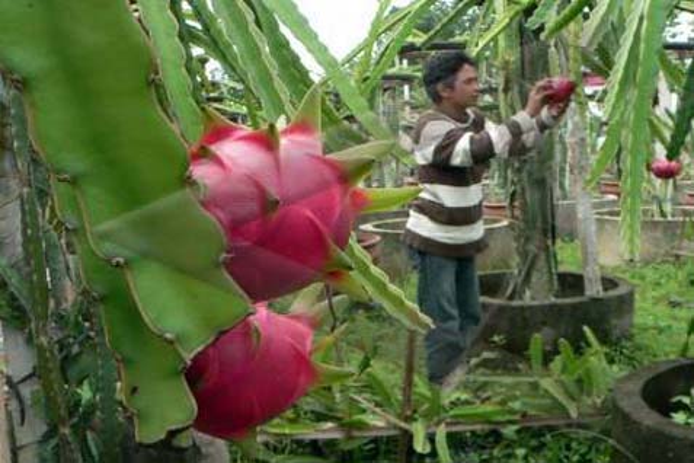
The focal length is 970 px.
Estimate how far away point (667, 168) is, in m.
3.516
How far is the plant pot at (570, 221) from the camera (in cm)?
577.0
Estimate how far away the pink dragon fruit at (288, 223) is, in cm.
24.1
